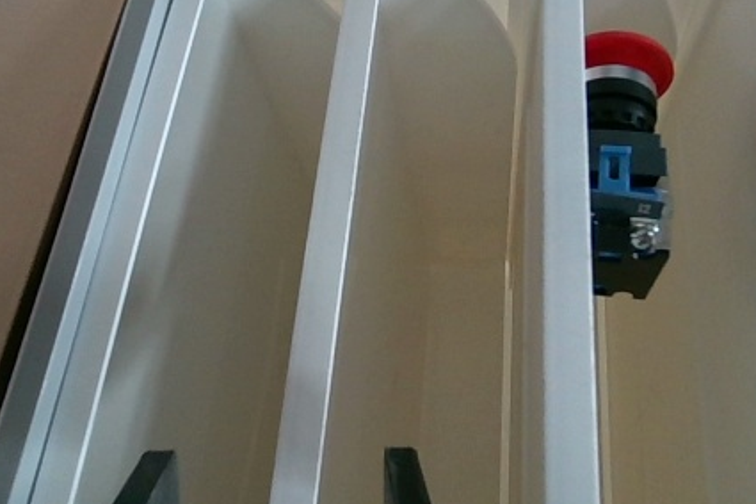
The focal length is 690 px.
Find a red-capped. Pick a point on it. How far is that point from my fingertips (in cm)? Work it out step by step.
Where the fingertips would meet: at (282, 486), depth ≈ 16.4 cm
Red-capped: at (637, 52), depth ≈ 21.1 cm
Forward = object depth - fingertip depth = 21.1 - 16.4 = 4.7 cm
Right of the fingertips ≈ 10.6 cm
Down from the fingertips ≈ -11.5 cm
Total distance = √(forward² + right² + down²) = √(4.7² + 10.6² + (-11.5)²) = 16.3 cm
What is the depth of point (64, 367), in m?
0.197
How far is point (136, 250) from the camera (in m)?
0.216
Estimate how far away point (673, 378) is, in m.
0.250
